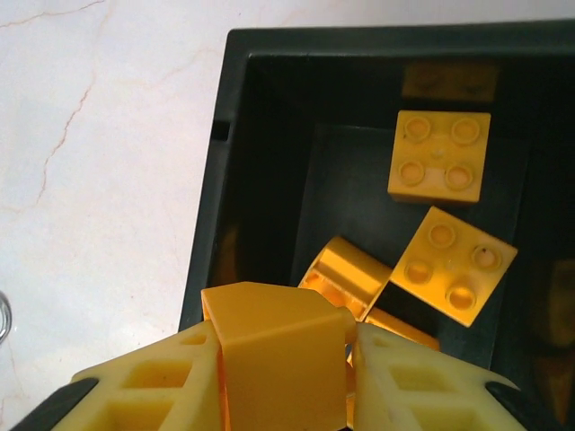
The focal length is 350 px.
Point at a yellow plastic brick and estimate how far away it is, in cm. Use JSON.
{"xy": [437, 159], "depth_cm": 13.0}
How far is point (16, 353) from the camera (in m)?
0.268
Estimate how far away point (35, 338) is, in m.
0.261
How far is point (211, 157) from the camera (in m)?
0.120
